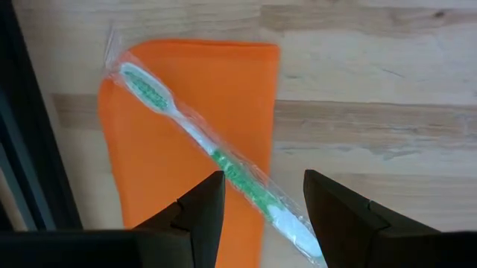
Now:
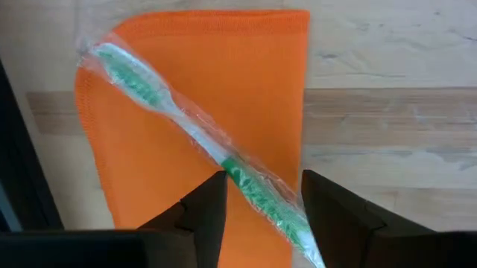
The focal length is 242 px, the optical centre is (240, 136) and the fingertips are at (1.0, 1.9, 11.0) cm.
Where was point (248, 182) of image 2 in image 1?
[231, 168]
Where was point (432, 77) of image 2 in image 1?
[363, 95]
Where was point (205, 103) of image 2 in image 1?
[199, 108]
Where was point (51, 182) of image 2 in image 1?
[68, 167]
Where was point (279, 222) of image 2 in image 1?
[253, 198]
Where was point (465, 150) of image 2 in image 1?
[387, 146]
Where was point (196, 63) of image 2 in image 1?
[194, 78]
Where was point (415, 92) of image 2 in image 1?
[352, 105]
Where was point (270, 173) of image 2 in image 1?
[248, 160]
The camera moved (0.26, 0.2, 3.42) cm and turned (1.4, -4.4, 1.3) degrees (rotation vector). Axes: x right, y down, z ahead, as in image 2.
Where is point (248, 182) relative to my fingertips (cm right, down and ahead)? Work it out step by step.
Match in image 1: (231, 168)
Lens distortion: small
Corrected for the turn = (231, 168) rotated by (-1.4, 4.4, -1.3) degrees = (250, 174)
Shift in y = 174 - 182 = -8 px, too small to triangulate
Estimated depth ≈ 10.8 cm
Right of the camera = (x - centre x) × depth / focal length = (248 - 240) × 10.8 / 242 = 0.4 cm
Down from the camera = (y - centre y) × depth / focal length = (182 - 136) × 10.8 / 242 = 2.1 cm
Offset = (right, down, depth) - fingertips = (0.4, 2.1, 10.8) - (1.0, 1.9, 11.0) = (-0.6, 0.2, -0.2) cm
Between the fingers? yes
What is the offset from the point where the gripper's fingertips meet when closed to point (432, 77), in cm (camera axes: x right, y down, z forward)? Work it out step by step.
Match in image 1: (363, 95)
Lens distortion: small
Corrected for the turn = (363, 95) rotated by (-1.4, 4.4, -1.3) degrees = (386, 96)
Shift in x = 386 - 432 = -46 px
Pixels from centre = 386 - 240 = 146 px
Depth = (focal length × move right - pixels from centre × move ahead) / shift = (242 × 0.26 - 146 × 3.42) / (-46) = (62.92 - 499.32) / (-46) = -436.4 / (-46) = 9.5 cm
Right of the camera = (x - centre x) × depth / focal length = (432 - 240) × 9.5 / 242 = 7.5 cm
Down from the camera = (y - centre y) × depth / focal length = (77 - 136) × 9.5 / 242 = -2.3 cm
Offset = (right, down, depth) - fingertips = (7.5, -2.3, 9.5) - (1.0, 1.9, 11.0) = (6.5, -4.2, -1.5) cm
Between the fingers? no
